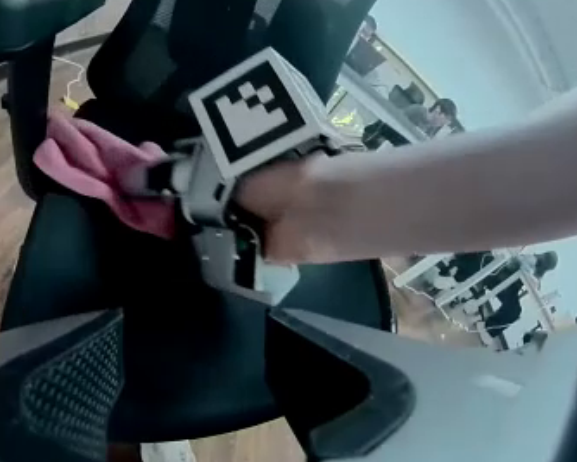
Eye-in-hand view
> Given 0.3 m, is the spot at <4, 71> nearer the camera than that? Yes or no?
No.
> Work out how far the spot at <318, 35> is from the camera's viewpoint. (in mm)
458 mm.
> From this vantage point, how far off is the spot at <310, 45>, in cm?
46.2 cm.
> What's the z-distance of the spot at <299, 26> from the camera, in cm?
42.9 cm.
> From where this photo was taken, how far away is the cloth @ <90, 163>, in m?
0.190 m.
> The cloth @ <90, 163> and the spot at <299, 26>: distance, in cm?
46.2 cm.
